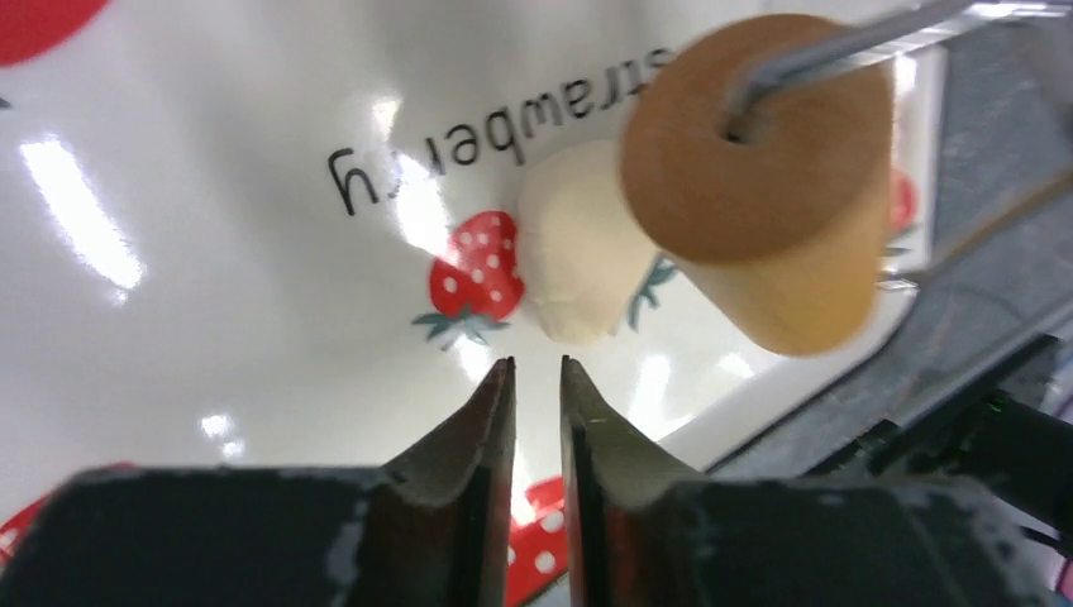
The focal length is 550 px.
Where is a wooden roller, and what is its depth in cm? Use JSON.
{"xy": [762, 208], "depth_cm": 7.6}
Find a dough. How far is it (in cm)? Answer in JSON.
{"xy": [586, 252], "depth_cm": 16.6}
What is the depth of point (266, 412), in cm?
14.9
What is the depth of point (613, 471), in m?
0.080
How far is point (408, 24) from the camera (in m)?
0.134
